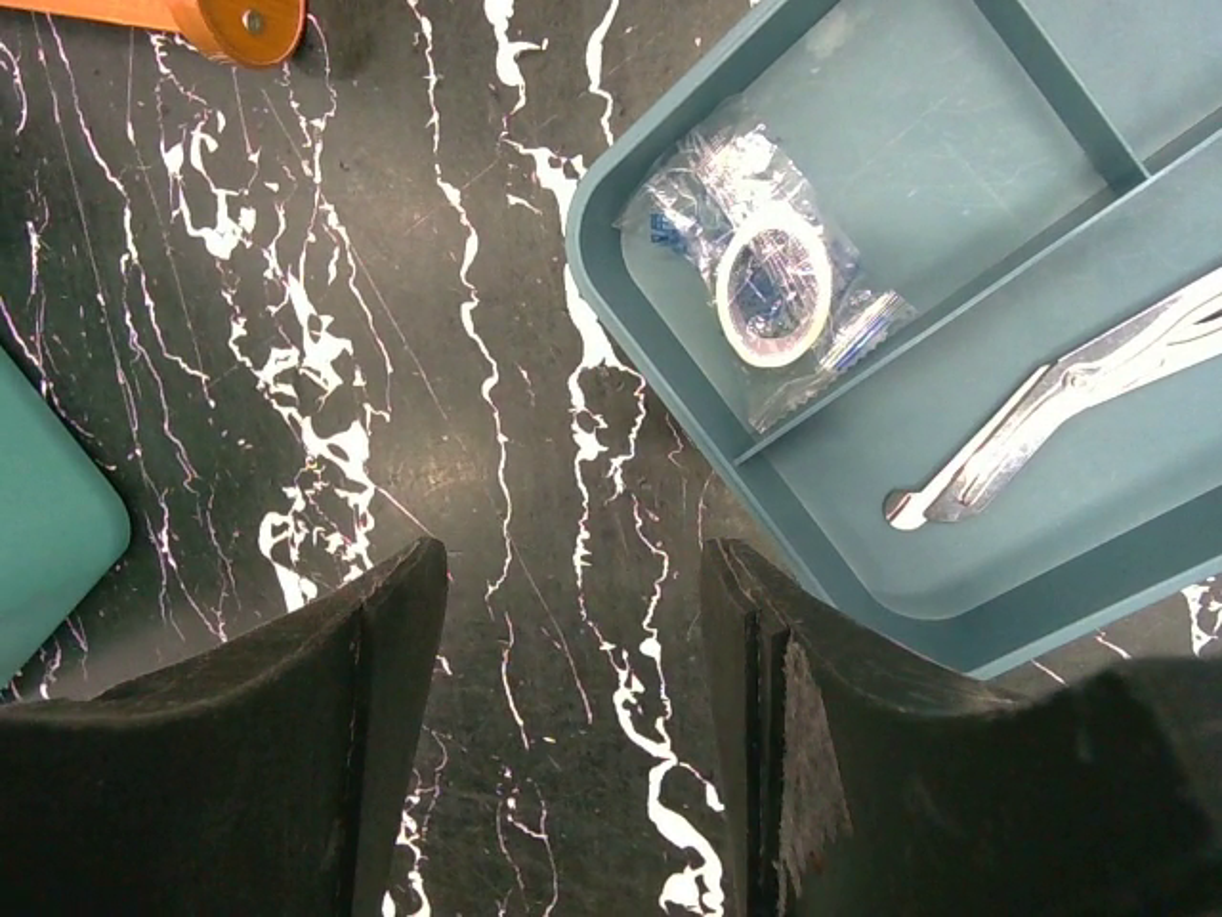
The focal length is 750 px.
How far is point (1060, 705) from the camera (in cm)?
4.1
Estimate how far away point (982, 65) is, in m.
0.168
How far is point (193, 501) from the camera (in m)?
0.290
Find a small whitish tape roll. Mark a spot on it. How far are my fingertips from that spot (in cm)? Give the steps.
Where the fingertips would meet: pixel (571, 550), depth ~ 14.9 cm
Small whitish tape roll: pixel (778, 218), depth ~ 17.5 cm
Ahead = object depth - fingertip depth = 17.5 - 14.9 = 2.6 cm
Right of the fingertips ~ 4.7 cm
Down from the fingertips ~ -7.4 cm
Total distance = sqrt(ahead**2 + right**2 + down**2) = sqrt(2.6**2 + 4.7**2 + (-7.4)**2) = 9.1 cm
